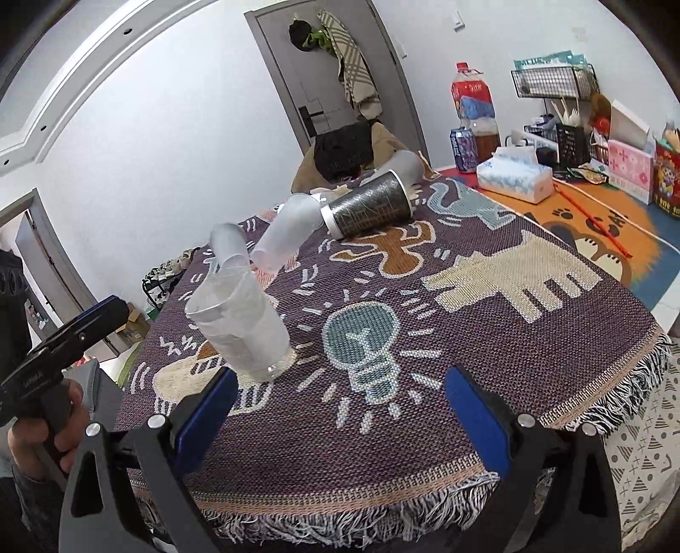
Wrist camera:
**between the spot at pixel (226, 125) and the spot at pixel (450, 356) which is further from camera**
spot at pixel (226, 125)

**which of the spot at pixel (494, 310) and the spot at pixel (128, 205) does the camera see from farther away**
spot at pixel (128, 205)

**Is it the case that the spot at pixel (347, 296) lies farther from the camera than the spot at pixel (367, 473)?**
yes

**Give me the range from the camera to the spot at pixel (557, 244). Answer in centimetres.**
24.1

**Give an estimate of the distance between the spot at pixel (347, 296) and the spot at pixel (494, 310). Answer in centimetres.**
17.2

